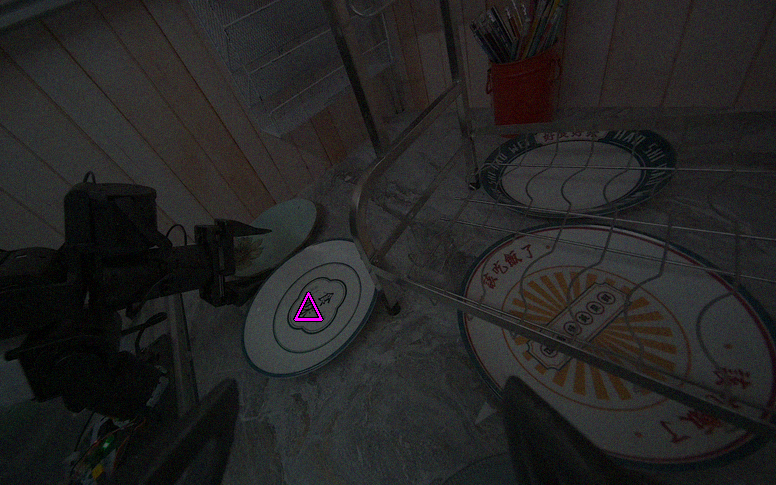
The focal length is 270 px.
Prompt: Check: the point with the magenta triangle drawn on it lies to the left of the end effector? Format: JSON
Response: {"answer": true}

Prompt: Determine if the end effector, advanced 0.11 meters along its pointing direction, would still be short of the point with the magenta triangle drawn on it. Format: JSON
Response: {"answer": true}

